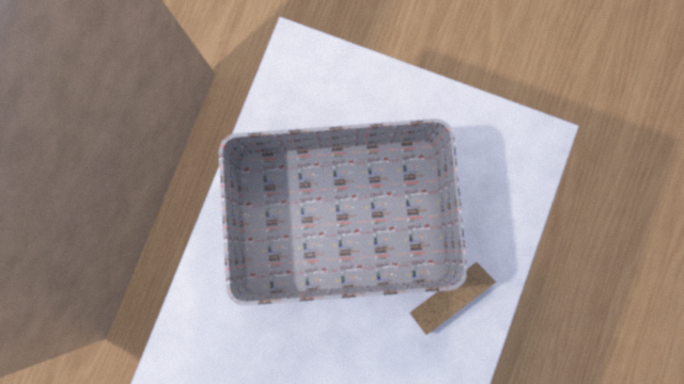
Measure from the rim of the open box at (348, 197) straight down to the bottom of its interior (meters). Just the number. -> 0.14
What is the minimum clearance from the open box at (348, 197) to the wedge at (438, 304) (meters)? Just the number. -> 0.01
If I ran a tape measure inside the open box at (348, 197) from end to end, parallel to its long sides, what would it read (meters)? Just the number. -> 0.33
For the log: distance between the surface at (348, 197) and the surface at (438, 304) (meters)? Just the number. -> 0.23
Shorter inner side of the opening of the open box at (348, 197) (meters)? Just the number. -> 0.23
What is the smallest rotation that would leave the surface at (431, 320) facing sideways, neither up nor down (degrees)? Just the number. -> 50
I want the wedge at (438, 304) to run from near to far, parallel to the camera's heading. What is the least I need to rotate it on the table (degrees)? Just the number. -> 55
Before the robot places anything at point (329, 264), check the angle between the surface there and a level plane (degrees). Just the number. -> 0
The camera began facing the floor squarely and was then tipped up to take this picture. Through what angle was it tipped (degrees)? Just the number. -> 6
